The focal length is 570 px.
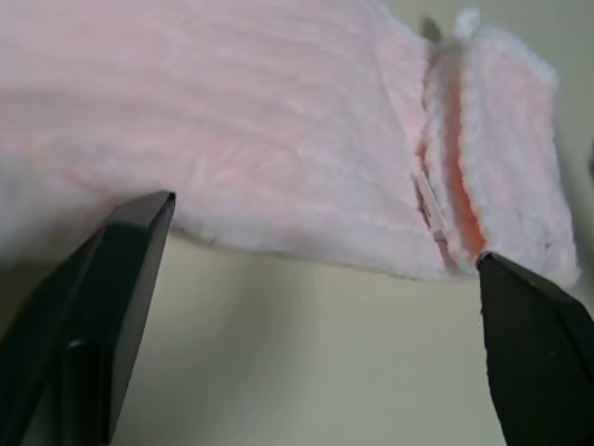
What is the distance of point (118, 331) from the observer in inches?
3.14

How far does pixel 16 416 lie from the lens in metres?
0.07

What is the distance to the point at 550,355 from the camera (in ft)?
0.31

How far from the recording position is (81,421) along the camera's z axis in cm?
8.4

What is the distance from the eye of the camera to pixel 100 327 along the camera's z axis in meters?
0.08

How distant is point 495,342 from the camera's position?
0.12 metres

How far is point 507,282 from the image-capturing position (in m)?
0.11

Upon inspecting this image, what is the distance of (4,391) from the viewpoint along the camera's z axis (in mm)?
68

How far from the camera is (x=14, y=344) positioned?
2.94 inches
